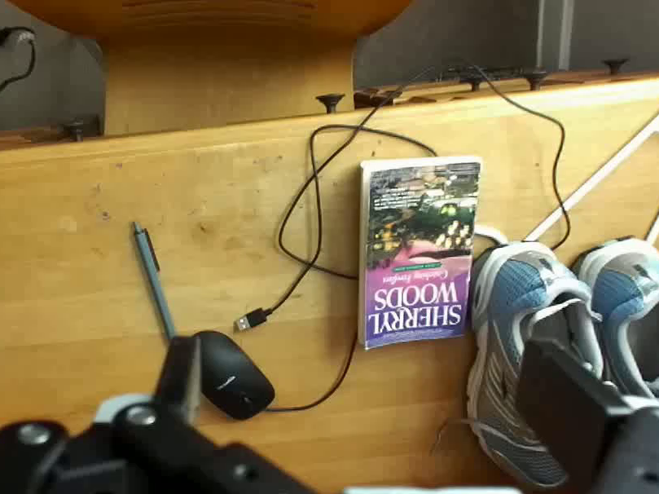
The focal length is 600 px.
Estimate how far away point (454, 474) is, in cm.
66.6
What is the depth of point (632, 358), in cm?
52.3
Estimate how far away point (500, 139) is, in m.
0.54
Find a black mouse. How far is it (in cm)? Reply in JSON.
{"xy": [237, 388], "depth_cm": 58.7}
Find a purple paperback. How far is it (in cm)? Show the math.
Pixel: (419, 190)
Opposite edges: (418, 339), (421, 158)
Apparent size = √((421 − 418)² + (339 − 158)²) = 181 px
Actual size ≈ 17.0 cm
Distance = focal length × actual size / apparent size = 600 × 17.0 / 181 = 56.4 cm
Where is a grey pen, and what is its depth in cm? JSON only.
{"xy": [143, 241], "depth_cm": 55.3}
